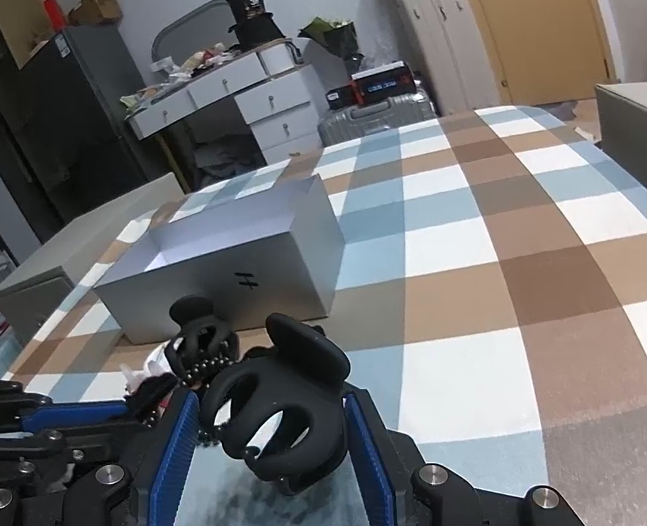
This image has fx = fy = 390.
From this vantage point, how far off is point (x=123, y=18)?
1909 millimetres
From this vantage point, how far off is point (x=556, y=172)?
312 millimetres
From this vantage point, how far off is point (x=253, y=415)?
102 millimetres
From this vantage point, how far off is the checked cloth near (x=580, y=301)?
183 millimetres
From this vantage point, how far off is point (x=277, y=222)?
330 millimetres
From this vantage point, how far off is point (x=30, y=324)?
658 millimetres
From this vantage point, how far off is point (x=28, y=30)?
1705 millimetres
